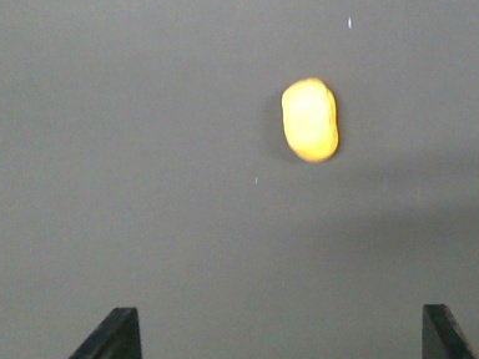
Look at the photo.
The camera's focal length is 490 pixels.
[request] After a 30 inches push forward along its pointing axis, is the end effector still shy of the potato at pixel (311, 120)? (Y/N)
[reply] N.
